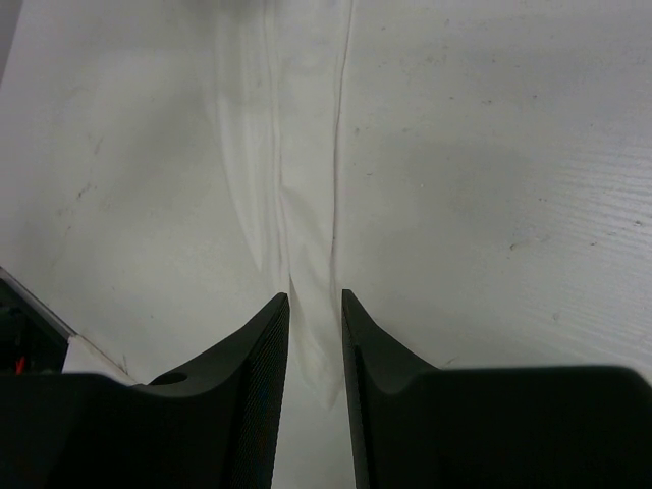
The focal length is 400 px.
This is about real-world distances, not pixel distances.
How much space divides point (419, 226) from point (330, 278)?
0.06m

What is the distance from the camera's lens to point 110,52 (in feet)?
1.25

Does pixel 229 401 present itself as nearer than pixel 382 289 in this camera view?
Yes

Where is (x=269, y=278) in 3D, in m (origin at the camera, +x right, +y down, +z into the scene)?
(-0.036, 0.019, 0.247)

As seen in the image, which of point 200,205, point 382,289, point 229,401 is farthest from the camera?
point 200,205

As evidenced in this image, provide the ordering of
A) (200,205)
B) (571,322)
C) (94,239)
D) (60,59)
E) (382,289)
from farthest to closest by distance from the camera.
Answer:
(60,59) → (94,239) → (200,205) → (382,289) → (571,322)

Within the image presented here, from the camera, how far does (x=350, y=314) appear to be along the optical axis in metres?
0.12

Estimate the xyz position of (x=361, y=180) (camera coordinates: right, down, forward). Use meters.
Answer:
(0.018, -0.037, 0.221)

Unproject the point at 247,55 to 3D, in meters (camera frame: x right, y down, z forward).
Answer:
(-0.057, -0.135, 0.280)

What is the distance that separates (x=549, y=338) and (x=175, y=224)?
25.2cm

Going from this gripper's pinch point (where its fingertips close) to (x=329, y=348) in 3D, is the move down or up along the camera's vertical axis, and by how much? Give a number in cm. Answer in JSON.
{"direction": "down", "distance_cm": 3.6}

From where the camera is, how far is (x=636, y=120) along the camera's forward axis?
0.519ft

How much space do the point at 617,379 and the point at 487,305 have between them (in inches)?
6.09

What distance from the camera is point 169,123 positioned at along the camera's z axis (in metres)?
0.32

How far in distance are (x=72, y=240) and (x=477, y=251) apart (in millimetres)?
366

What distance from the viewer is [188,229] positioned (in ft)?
0.95

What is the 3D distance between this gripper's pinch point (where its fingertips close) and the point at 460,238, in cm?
8.2

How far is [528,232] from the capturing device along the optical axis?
0.571 ft

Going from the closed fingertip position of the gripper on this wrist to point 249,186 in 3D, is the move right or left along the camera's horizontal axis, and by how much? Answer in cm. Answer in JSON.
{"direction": "left", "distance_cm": 4.7}

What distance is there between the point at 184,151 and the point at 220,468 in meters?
0.28

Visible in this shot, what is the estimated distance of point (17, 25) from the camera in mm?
518

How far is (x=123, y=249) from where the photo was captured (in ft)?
1.09

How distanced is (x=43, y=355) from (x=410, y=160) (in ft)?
1.22

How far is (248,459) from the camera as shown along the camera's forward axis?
78 millimetres

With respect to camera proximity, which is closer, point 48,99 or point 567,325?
point 567,325

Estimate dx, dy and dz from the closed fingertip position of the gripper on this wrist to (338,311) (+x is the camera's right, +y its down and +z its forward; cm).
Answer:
(1.1, 1.5, 6.9)

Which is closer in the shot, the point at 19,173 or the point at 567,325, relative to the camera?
the point at 567,325
